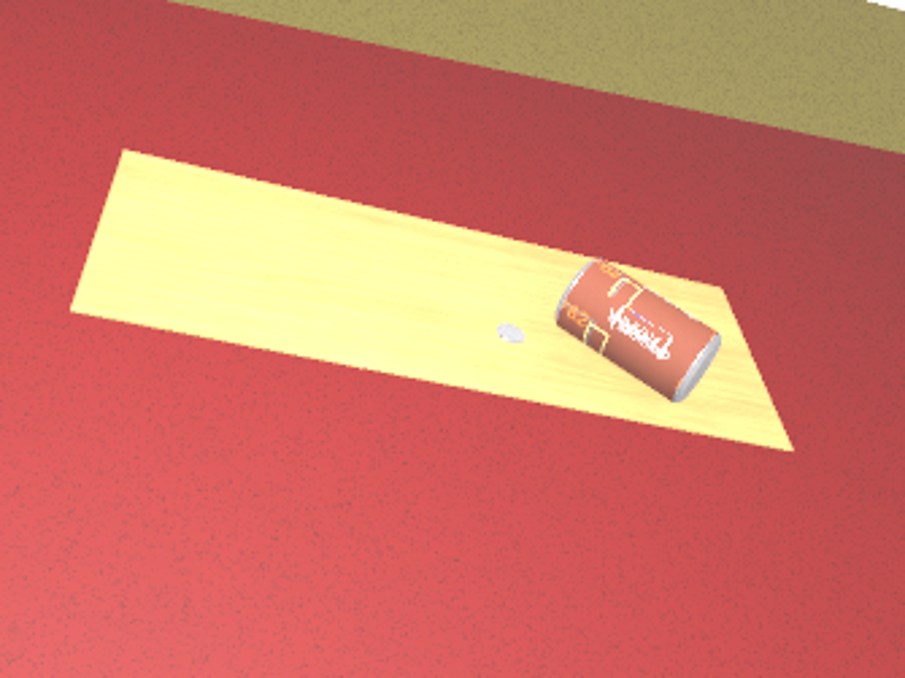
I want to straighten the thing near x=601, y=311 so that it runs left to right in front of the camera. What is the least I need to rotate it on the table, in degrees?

35

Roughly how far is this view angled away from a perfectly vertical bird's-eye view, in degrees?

55

